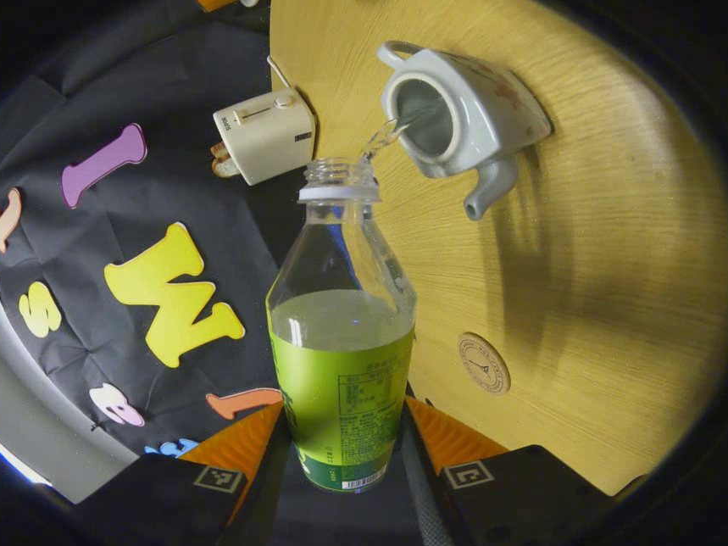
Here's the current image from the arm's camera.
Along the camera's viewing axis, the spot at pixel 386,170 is 300 mm out.
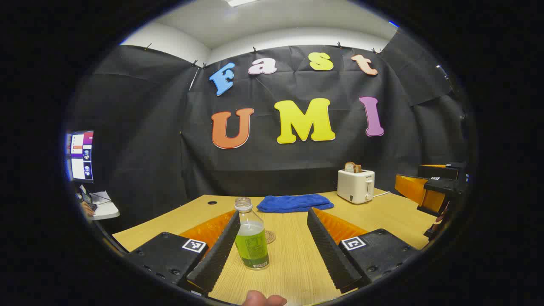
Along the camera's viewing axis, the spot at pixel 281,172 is 716 mm out.
